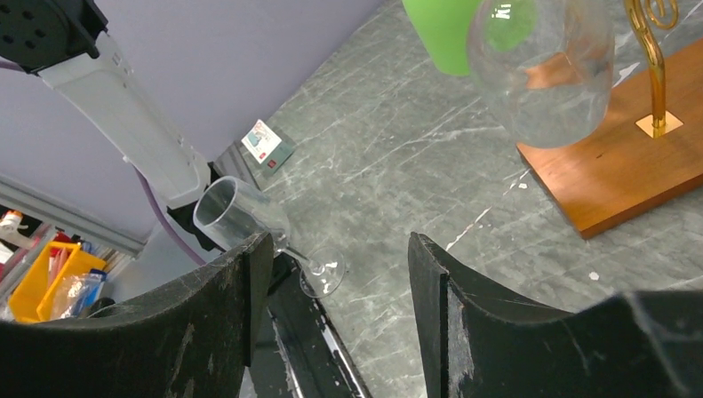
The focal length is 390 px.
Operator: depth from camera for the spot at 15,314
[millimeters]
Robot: 793 mm
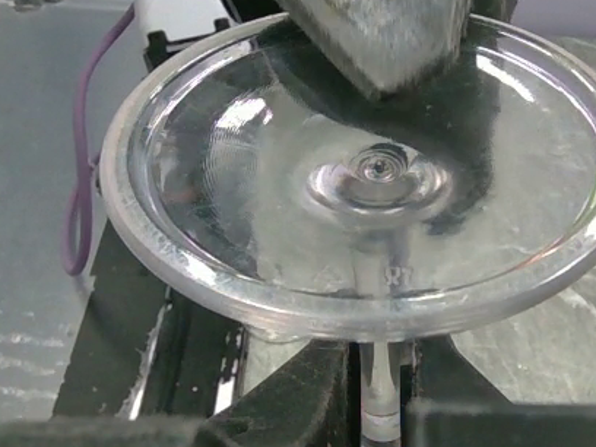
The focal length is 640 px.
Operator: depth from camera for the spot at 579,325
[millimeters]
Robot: 479 mm
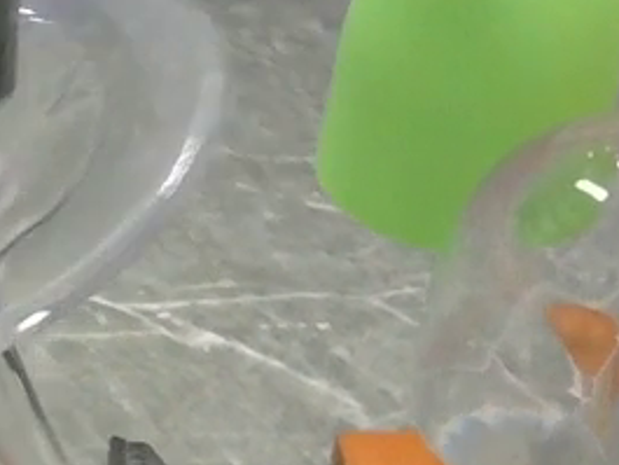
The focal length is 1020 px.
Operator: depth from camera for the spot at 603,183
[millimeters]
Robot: 240 mm
